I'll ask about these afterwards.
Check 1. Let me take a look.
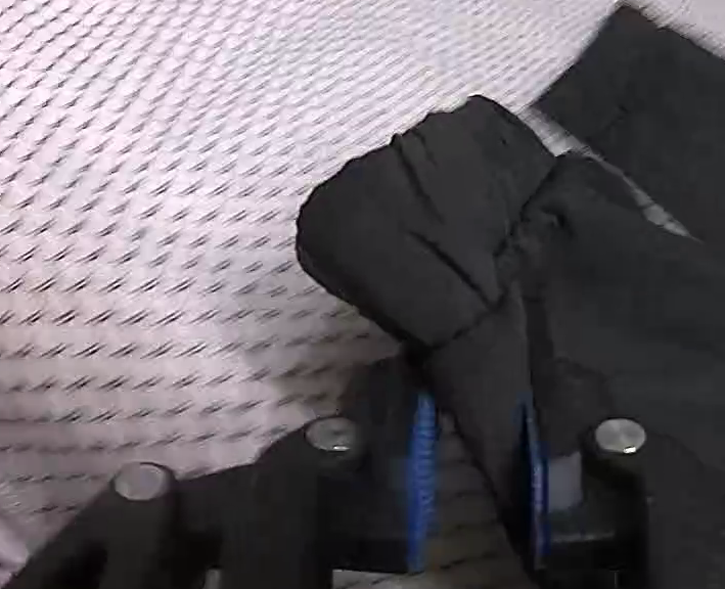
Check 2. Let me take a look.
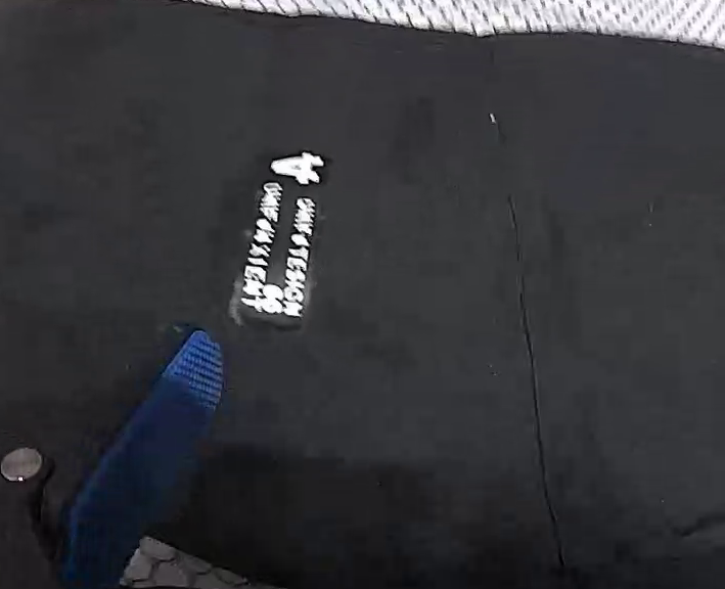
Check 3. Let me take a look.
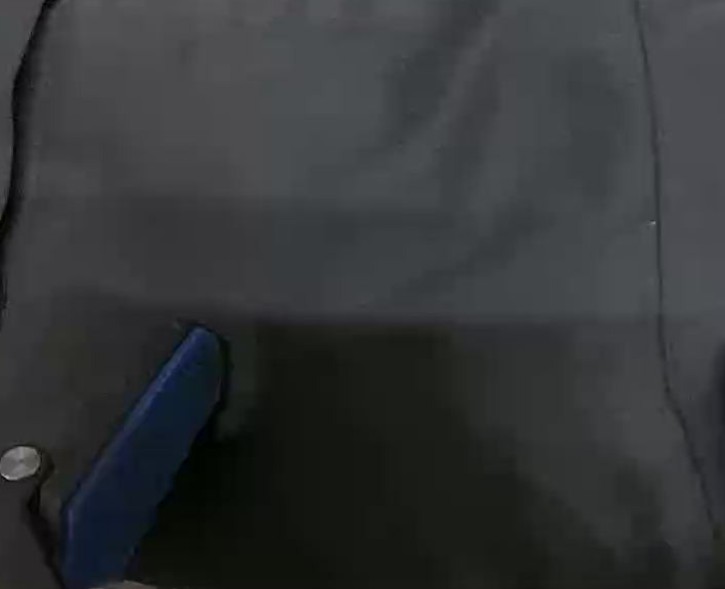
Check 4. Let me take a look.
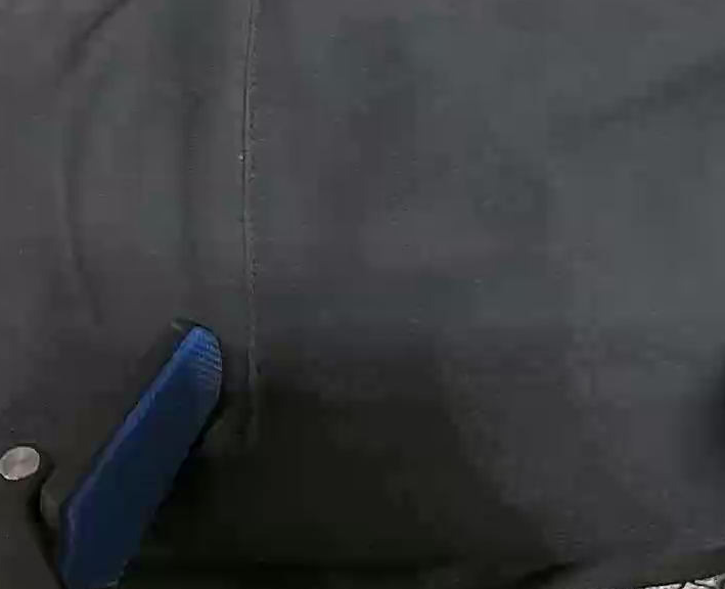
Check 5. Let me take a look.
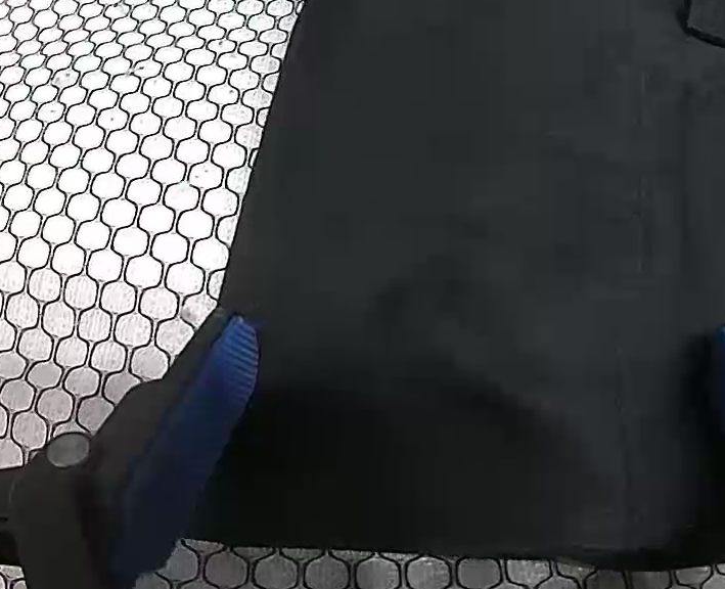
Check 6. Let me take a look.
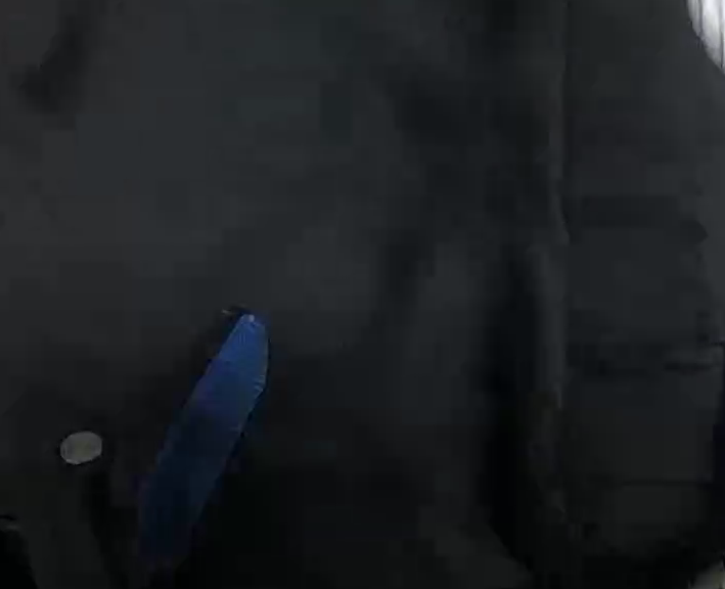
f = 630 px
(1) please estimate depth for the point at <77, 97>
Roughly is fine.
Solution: Approx. 17 centimeters
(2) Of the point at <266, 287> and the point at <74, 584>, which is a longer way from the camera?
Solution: The point at <266, 287>
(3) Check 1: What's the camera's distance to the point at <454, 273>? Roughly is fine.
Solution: Approx. 13 centimeters
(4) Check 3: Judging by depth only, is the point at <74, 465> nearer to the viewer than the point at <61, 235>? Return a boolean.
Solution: True
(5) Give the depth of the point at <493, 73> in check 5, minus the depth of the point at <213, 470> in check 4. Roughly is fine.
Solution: 3 centimeters
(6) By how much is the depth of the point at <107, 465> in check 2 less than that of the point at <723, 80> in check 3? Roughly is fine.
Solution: 6 centimeters
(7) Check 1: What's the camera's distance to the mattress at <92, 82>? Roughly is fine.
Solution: Approx. 22 centimeters
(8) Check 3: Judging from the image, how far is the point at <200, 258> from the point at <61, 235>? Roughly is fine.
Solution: Approx. 4 centimeters
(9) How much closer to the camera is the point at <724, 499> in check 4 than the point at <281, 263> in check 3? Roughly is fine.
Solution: 4 centimeters
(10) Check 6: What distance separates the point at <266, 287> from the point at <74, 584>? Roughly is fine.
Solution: Approx. 10 centimeters
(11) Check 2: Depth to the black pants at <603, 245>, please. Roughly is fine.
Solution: Approx. 22 centimeters
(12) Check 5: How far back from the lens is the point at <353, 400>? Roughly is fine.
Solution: Approx. 12 centimeters
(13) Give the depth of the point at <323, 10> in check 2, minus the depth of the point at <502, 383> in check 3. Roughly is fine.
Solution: 17 centimeters
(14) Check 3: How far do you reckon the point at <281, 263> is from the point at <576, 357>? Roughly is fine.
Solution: Approx. 7 centimeters
